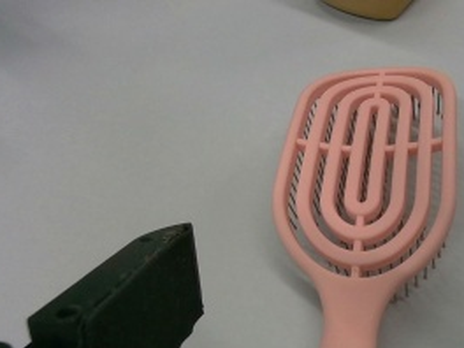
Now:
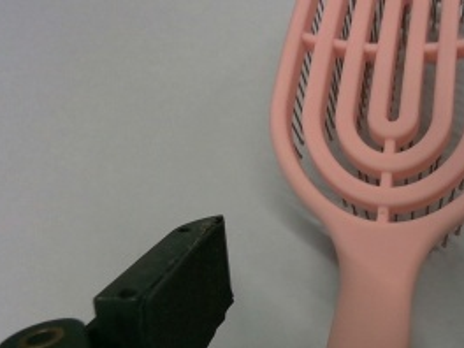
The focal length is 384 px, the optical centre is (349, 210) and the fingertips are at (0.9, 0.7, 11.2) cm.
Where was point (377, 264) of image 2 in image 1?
[349, 309]
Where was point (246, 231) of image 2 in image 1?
[252, 286]
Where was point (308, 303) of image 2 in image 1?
[300, 344]
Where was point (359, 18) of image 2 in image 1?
[338, 128]
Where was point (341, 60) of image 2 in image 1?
[325, 158]
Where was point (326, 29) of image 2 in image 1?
[313, 135]
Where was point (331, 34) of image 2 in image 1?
[317, 139]
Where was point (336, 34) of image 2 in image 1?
[321, 139]
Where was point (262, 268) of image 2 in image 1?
[264, 315]
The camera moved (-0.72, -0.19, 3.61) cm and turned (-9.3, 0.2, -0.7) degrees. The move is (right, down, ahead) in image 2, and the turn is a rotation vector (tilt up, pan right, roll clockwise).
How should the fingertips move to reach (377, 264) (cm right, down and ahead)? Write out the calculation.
Same point in image 1: (349, 309)
Lens distortion: small
Without the rotation = (349, 309) rotated by (9.3, -0.2, 0.7) degrees = (347, 245)
Parallax in x = 347 - 377 = -30 px
Pixels from centre = 347 - 349 = -2 px
Depth = (focal length × move right - pixels from centre × move ahead) / parallax = (384 × (-0.72) - (-2) × 3.61) / (-30) = (-276.48 - (-7.22)) / (-30) = -269.26 / (-30) = 9.0 cm
Right of the camera = (x - centre x) × depth / focal length = (377 - 349) × 9.0 / 384 = 0.7 cm
Down from the camera = (y - centre y) × depth / focal length = (264 - 210) × 9.0 / 384 = 1.3 cm
From the fingertips = (right, down, depth) - fingertips = (0.7, 1.3, 9.0) - (0.9, 0.7, 11.2) = (-0.2, 0.6, -2.2) cm
Would closing now pinch that exact spot? yes
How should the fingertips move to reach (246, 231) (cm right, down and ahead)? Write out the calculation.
Same point in image 1: (252, 286)
Lens distortion: small
Without the rotation = (252, 286) rotated by (9.3, -0.2, 0.7) degrees = (252, 222)
Parallax in y = 222 - 231 = -9 px, too small to triangulate
Estimated depth ≈ 13.5 cm
Right of the camera = (x - centre x) × depth / focal length = (246 - 349) × 13.5 / 384 = -3.6 cm
Down from the camera = (y - centre y) × depth / focal length = (231 - 210) × 13.5 / 384 = 0.7 cm
From the fingertips = (right, down, depth) - fingertips = (-3.6, 0.7, 13.5) - (0.9, 0.7, 11.2) = (-4.5, 0.0, 2.3) cm
Would closing now pinch that exact spot? no
